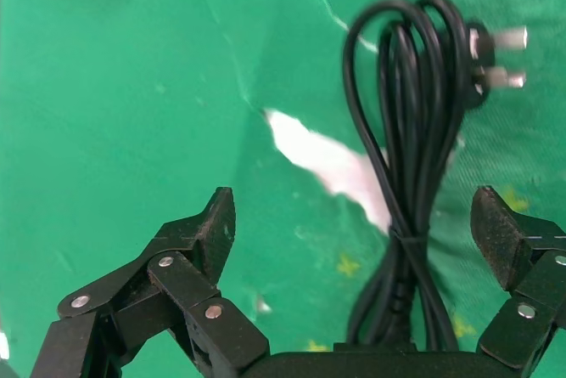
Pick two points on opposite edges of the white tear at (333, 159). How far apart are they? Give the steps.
Physical span ≈ 2.5 cm
Edge pixels: (319, 180), (344, 145)
Span in the image = √((344 - 319)² + (180 - 145)²) = 43 px
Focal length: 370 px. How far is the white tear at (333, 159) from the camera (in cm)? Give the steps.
Distance = focal length × physical span / span in the image = 370 × 2.5 / 43 = 21.5 cm
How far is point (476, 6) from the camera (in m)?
0.166
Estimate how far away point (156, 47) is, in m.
0.235
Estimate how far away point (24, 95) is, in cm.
29.4
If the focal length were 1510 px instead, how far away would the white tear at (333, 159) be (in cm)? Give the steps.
Distance = focal length × physical span / span in the image = 1510 × 2.5 / 43 = 87.8 cm
